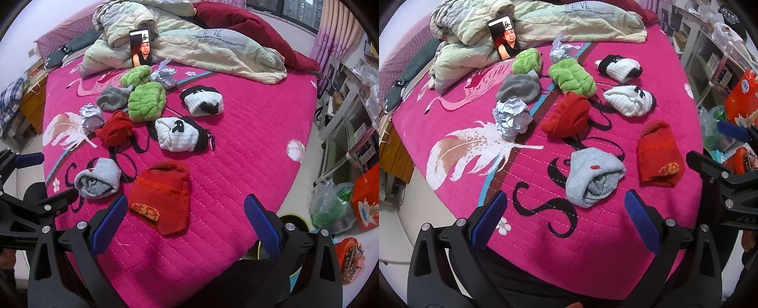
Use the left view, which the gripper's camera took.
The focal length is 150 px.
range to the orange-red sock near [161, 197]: 14.8 cm.
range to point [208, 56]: 36.1 cm.
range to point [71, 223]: 16.4 cm.
